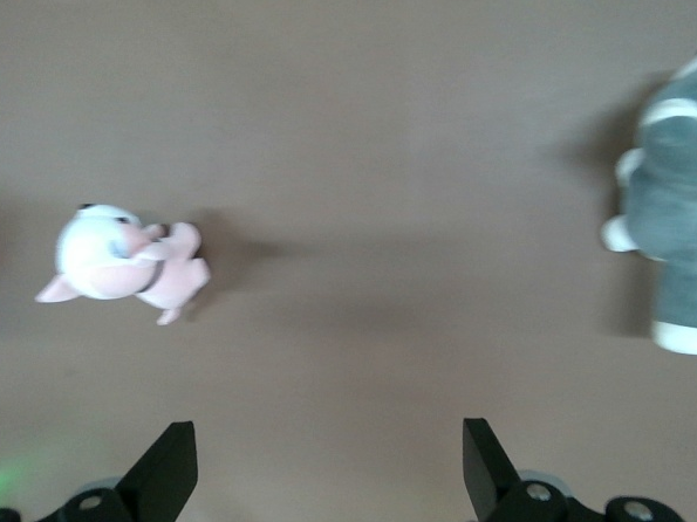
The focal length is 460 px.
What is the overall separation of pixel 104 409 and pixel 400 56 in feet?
2.371

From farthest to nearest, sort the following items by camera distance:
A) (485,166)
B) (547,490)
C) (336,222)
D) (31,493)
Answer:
(31,493)
(336,222)
(485,166)
(547,490)

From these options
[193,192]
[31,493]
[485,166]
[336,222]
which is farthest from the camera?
[31,493]

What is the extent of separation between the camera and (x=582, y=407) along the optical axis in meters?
0.550

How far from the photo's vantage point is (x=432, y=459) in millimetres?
619

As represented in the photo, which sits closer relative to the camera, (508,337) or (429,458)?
(508,337)

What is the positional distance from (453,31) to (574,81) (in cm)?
14.6

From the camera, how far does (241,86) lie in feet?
1.957

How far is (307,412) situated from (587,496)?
387 mm

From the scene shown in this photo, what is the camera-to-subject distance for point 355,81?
555 mm

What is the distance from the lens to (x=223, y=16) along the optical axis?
587mm

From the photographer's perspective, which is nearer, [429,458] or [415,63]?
[415,63]

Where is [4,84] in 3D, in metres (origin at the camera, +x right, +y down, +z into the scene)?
(-0.526, -0.269, 0.702)

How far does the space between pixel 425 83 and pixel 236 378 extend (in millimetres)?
490

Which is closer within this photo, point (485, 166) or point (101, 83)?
point (485, 166)

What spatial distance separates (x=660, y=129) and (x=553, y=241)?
0.198 metres

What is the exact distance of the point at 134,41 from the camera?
0.628m

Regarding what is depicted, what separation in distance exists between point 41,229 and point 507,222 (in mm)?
712

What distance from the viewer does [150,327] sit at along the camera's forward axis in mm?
710

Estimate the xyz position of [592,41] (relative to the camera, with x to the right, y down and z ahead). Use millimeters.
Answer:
(261, -236, 476)

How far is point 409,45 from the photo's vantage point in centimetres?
52.9

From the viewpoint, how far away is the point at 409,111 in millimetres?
543

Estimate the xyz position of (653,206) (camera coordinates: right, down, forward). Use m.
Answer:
(0.289, -0.052, 0.419)
